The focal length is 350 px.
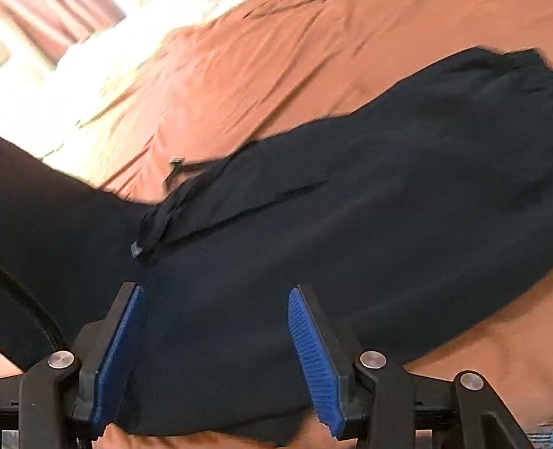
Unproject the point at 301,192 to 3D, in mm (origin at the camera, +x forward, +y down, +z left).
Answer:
(259, -22, -18)

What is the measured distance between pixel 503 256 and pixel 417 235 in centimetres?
5.4

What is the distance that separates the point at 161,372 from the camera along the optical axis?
0.703ft

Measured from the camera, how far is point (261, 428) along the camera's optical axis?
17.6cm

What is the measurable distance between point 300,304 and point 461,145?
6.81 inches

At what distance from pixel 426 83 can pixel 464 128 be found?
0.062m

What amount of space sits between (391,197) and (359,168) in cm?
3.8

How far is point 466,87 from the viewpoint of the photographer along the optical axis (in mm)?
237

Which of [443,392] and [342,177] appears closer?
[443,392]

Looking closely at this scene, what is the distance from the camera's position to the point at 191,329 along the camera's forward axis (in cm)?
22.5

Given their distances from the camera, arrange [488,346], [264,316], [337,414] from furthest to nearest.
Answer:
[264,316] > [488,346] > [337,414]

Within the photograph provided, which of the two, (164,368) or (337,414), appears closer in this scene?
(337,414)

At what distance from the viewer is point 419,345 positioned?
167mm

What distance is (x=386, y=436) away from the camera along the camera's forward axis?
5.8 centimetres

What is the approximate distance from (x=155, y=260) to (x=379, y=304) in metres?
0.185

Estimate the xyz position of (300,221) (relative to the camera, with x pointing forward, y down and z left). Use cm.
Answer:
(24.1, -0.2, -1.6)

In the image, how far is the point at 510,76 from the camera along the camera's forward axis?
22.1 cm

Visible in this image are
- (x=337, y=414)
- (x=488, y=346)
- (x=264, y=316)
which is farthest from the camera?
(x=264, y=316)

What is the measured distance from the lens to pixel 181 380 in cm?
20.5

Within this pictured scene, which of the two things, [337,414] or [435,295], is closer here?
[337,414]

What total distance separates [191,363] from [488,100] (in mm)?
274

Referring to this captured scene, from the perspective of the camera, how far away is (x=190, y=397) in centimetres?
19.6

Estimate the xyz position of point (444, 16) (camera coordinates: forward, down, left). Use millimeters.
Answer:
(341, -235, -212)
